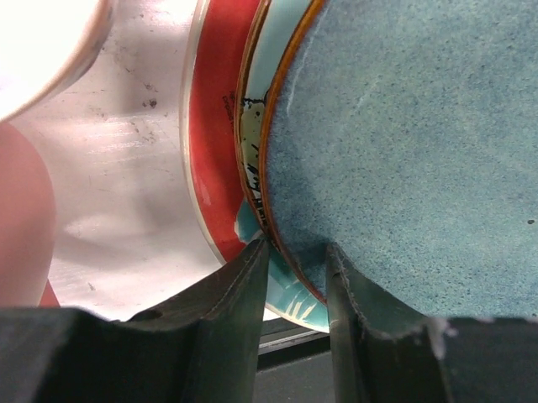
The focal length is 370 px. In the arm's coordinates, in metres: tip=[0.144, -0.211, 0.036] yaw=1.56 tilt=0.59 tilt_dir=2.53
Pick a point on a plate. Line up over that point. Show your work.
Plate: at (465, 130)
Going straight down, the gripper lands at: (295, 247)
Offset right in the image ≈ 0.050 m
Offset up in the image ≈ 0.051 m
Image right, in the arm's axes = (cos(yaw), sin(yaw)) = (cos(1.56), sin(1.56)) = (0.011, 1.000)
Image up, in the arm's axes = (-sin(yaw), cos(yaw)) = (-1.000, 0.011)
Move = offset right × image right + offset up × image up = 0.050 × (0.011, 1.000) + 0.051 × (-1.000, 0.011) = (-0.050, 0.051) m
Target = tip + move = (0.144, -0.211) + (-0.050, 0.051) = (0.094, -0.160) m
Length of the move = √((-0.050)² + 0.051²) = 0.071 m
Lined up already (within 0.02 m)? 0.071 ≥ 0.02, so no
